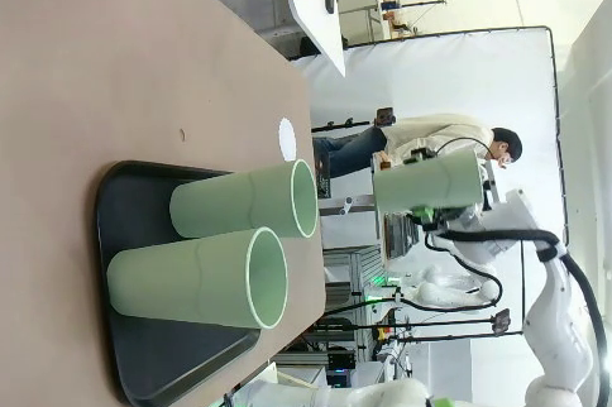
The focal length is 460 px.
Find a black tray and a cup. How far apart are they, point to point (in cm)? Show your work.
Black tray: pixel (163, 358), depth ≈ 50.7 cm
Cup: pixel (228, 279), depth ≈ 35.2 cm
Gap across the image ≈ 14.7 cm
Depth gap = 50.7 - 35.2 = 15.5 cm
Distance = √(gap across the image² + depth gap²) = √(14.7² + 15.5²) = 21.4 cm
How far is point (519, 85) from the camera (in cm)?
297.8
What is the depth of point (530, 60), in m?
2.932
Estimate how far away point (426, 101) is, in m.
3.146
